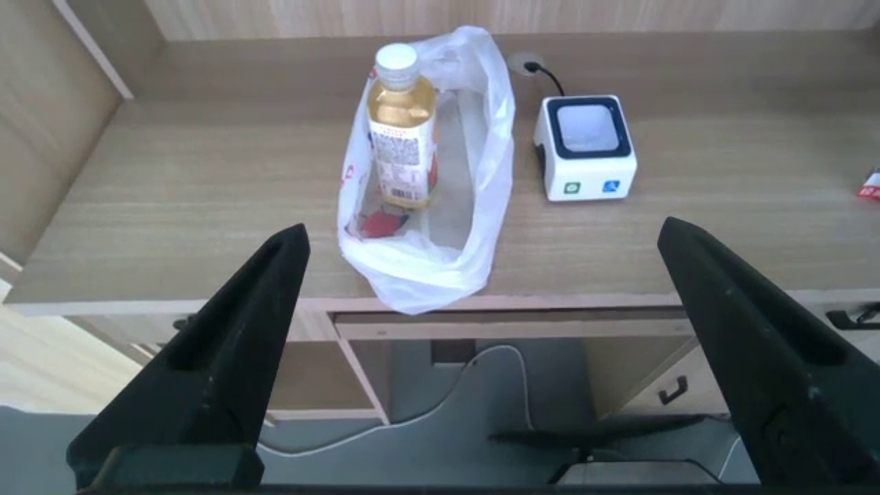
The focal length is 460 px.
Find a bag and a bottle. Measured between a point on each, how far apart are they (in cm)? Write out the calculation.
Bag: at (426, 266), depth ≈ 39.2 cm
Bottle: at (402, 101), depth ≈ 41.7 cm
Offset across the image ≈ 15.3 cm
Depth offset = 41.7 − 39.2 = 2.5 cm
Total distance = √(offset across the image² + depth offset²) = √(15.3² + 2.5²) = 15.5 cm
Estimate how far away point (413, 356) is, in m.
1.18
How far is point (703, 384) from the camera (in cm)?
82.3
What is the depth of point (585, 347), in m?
1.17
